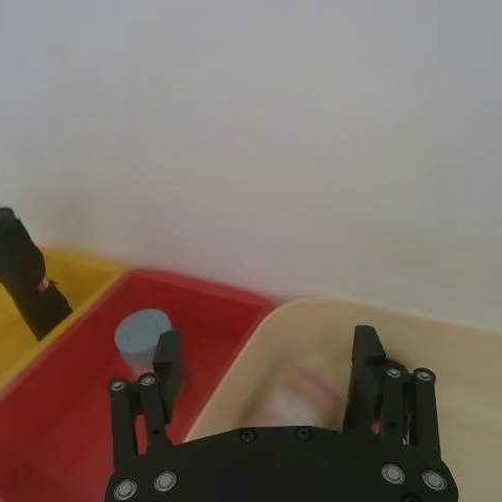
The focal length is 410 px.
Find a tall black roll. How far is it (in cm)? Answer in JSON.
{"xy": [0, 235], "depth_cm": 38.4}
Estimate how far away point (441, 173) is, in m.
0.26
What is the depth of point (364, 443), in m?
0.11
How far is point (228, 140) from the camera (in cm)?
31.7
